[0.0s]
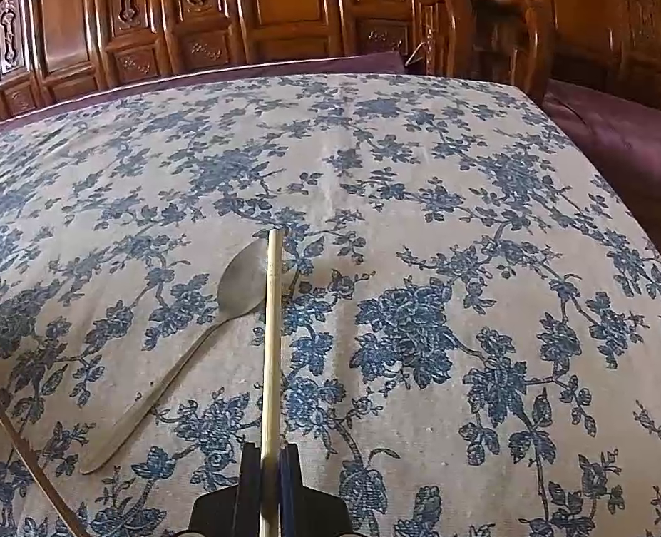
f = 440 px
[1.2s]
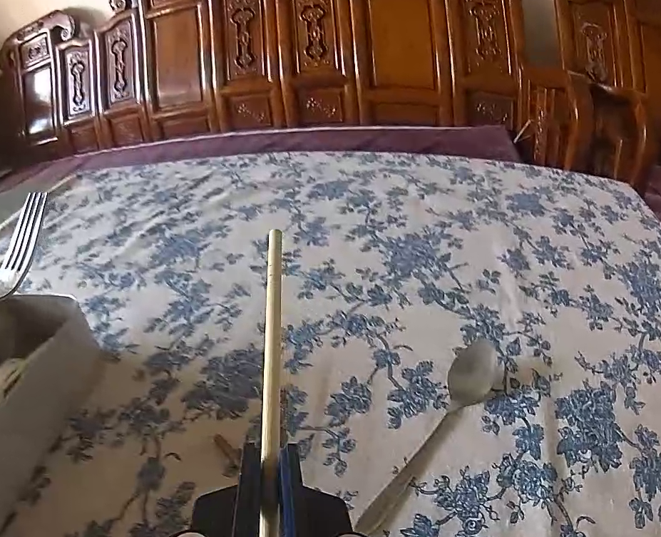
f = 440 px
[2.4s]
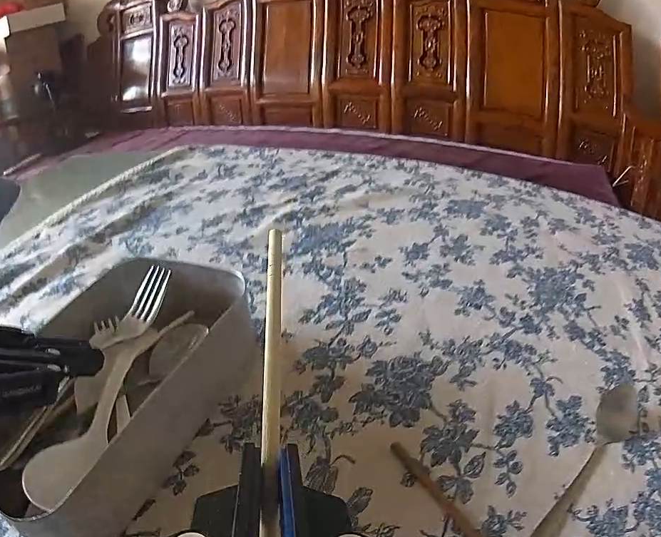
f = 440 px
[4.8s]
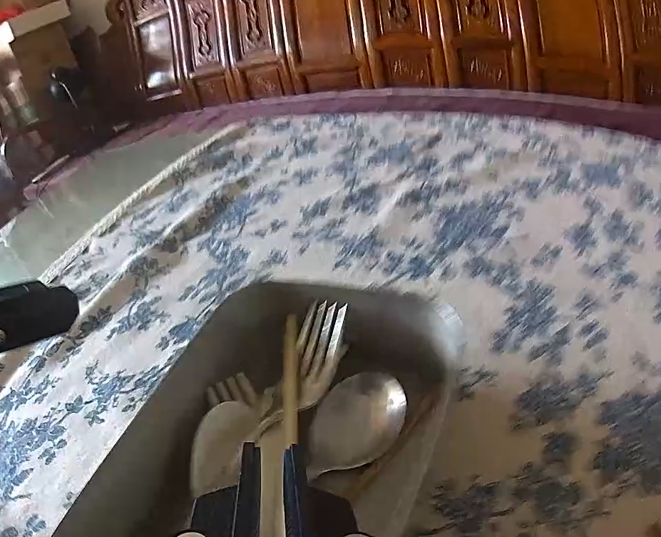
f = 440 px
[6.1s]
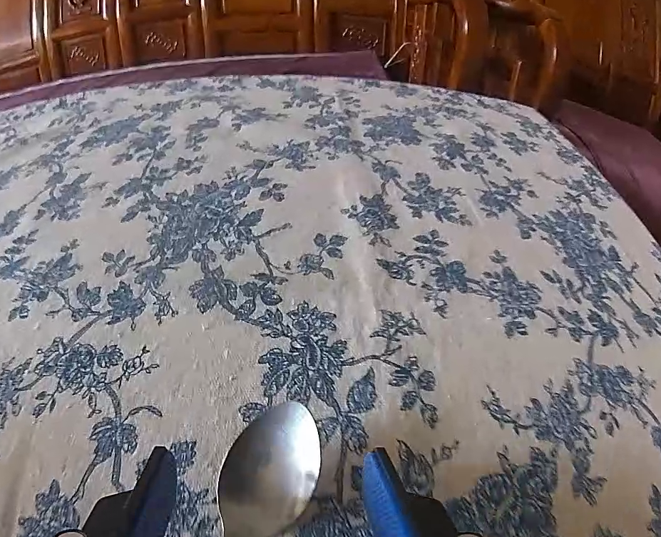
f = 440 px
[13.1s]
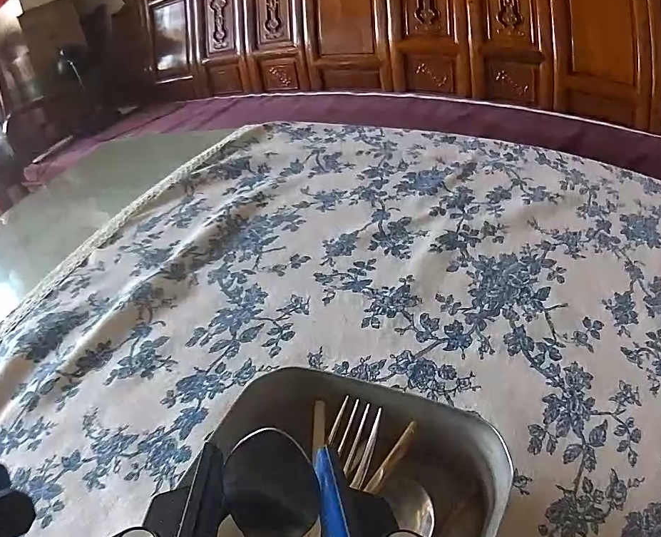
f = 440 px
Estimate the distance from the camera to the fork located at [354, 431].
Approx. 18.7 centimetres
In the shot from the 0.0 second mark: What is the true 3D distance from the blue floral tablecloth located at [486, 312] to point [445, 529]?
Approx. 11.1 centimetres
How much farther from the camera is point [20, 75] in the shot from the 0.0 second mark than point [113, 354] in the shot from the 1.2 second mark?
83.4 centimetres
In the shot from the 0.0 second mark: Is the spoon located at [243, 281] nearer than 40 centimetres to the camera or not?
Yep
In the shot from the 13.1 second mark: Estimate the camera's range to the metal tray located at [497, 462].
Approx. 15.4 centimetres
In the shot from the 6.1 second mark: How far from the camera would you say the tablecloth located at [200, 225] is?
Approx. 22.5 centimetres
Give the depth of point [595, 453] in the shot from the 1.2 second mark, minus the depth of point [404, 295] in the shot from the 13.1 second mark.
-10.2 centimetres
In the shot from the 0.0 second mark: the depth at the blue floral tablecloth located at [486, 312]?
Approx. 21.0 centimetres
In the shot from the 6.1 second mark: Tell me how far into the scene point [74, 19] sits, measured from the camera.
Approx. 89.1 centimetres
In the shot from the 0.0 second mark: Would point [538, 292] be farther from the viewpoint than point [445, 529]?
Yep
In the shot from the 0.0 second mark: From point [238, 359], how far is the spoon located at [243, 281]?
Approx. 4.8 centimetres
